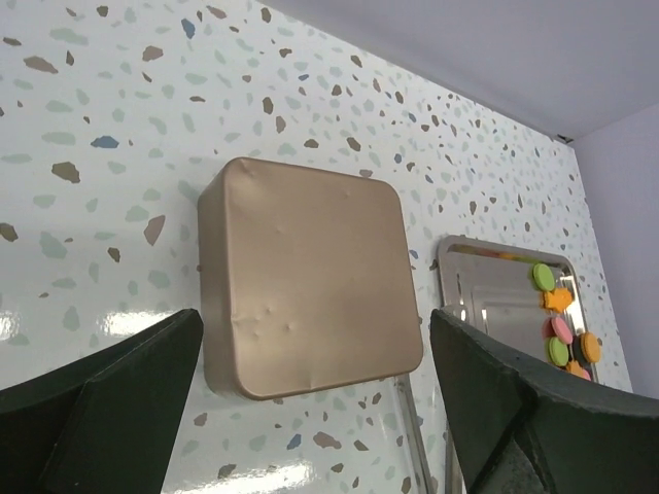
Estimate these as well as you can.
In the left-right direction, how far is the tan box at <310, 304> from the fingers (inches)? Just the number. Use signs: + is right. Answer: -0.4
How much farther forward along the tool axis is the tan box at <310, 304> than the fingertips (inches)? Just the number. Answer: 3.8
